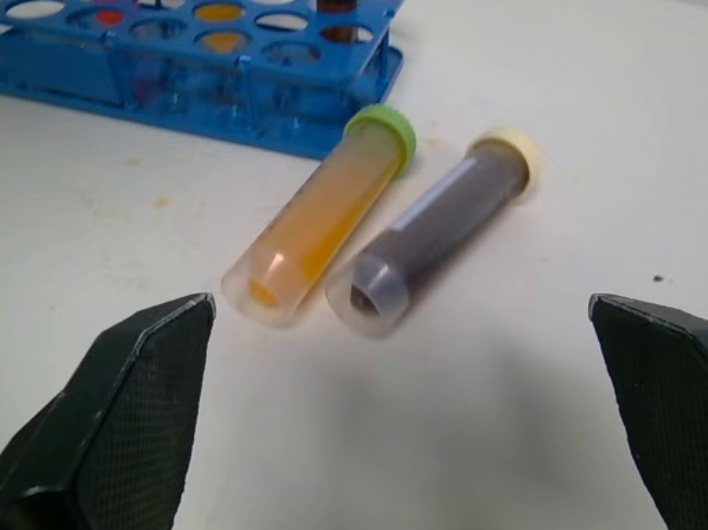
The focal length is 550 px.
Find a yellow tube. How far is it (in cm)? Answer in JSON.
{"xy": [280, 269], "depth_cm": 19.7}
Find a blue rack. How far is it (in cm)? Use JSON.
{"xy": [258, 77], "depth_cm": 26.9}
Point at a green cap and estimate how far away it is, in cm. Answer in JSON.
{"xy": [380, 114], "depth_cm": 24.8}
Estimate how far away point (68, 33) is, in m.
0.264
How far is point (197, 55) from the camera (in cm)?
25.3
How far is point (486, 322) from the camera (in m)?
0.210
